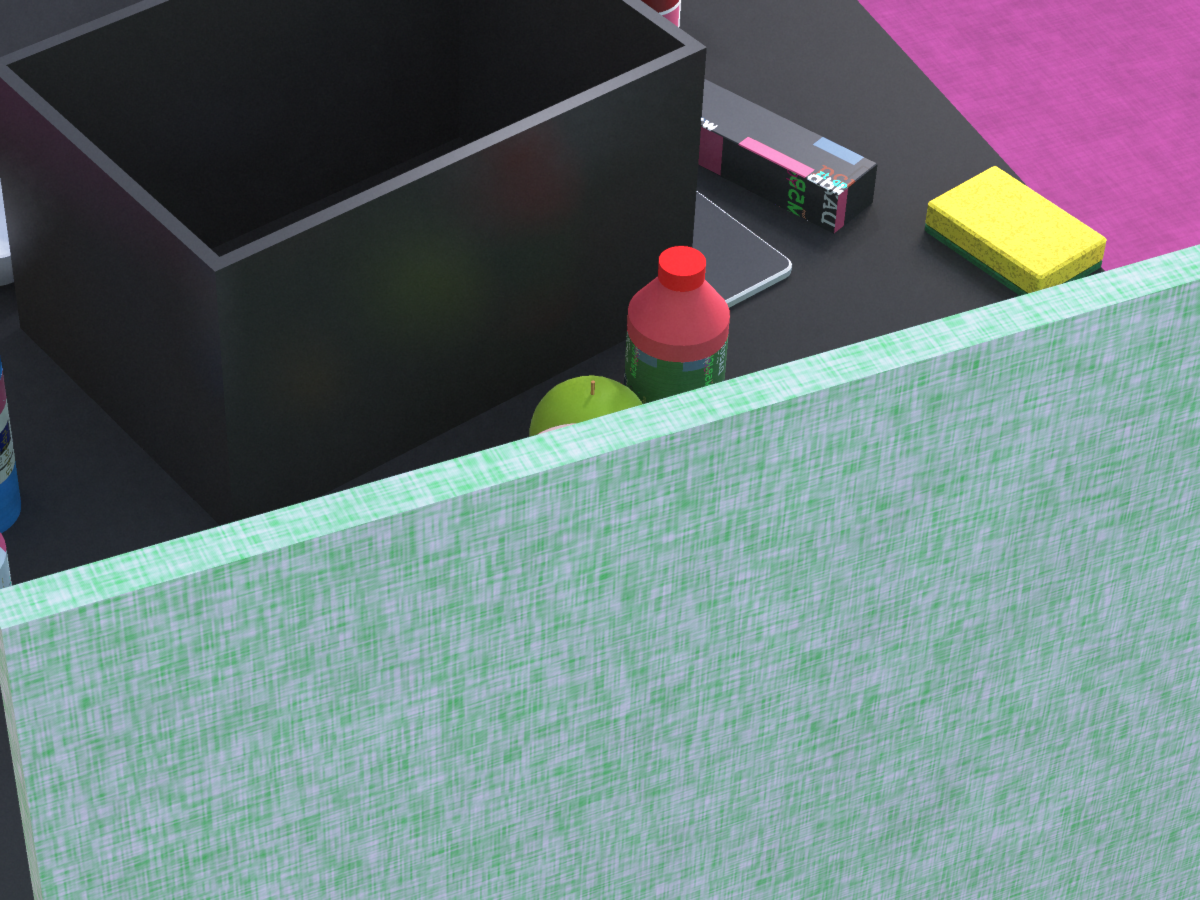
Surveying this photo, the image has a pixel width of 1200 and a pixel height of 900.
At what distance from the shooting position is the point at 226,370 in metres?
1.743

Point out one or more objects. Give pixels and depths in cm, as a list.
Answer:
- box [783, 160]: 208.9 cm

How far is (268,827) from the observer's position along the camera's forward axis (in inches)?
47.14

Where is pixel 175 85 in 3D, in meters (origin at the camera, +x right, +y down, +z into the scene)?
(-0.284, -0.244, 1.937)

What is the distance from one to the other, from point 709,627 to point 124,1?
1.195m

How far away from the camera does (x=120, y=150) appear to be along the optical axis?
1937 millimetres

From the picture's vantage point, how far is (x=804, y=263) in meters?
2.062

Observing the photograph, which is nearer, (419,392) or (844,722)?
(844,722)

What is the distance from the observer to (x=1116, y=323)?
1.226m

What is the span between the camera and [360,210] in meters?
1.742

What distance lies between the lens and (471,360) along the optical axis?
1894mm

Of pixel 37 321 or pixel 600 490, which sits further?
pixel 37 321

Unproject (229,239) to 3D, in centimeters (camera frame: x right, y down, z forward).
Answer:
(-26.3, -14.9, 205.3)

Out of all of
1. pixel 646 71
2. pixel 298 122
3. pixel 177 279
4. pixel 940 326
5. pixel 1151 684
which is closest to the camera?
pixel 940 326

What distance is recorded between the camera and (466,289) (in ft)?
6.069

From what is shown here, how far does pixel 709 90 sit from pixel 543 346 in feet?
1.029

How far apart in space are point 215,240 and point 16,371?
0.595ft

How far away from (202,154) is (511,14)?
9.33 inches
